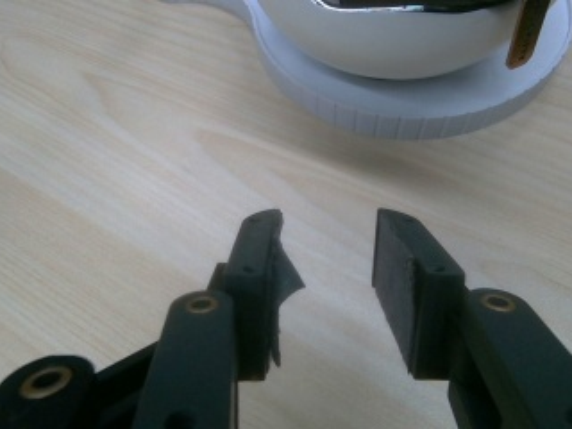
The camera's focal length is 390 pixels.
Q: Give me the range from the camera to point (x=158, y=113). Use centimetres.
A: 20.9 centimetres.
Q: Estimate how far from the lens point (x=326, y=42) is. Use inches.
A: 6.0 inches.
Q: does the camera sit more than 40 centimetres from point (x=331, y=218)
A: No.
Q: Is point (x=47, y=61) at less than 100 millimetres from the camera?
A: No.
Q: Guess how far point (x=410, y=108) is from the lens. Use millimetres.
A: 180 millimetres.
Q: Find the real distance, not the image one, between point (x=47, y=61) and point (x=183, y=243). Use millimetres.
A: 156 millimetres.
